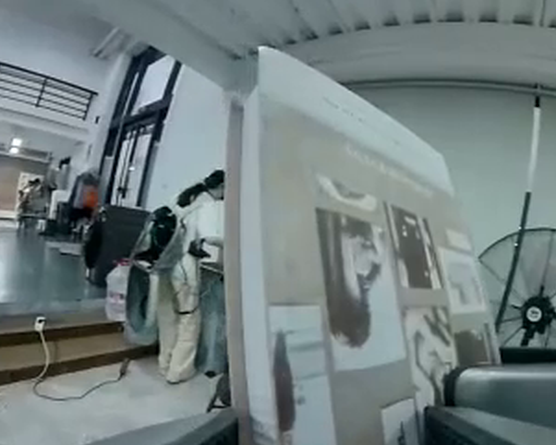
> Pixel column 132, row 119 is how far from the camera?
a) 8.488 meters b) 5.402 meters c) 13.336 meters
b
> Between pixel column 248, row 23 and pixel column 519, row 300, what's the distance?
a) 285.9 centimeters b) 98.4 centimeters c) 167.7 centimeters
a
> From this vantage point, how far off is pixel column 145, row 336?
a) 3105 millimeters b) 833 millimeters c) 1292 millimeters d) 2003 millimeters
d
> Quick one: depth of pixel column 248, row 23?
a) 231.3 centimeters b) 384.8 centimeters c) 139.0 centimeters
a
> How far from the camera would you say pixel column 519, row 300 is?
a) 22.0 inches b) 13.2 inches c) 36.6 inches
c
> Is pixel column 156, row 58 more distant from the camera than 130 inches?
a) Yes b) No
a
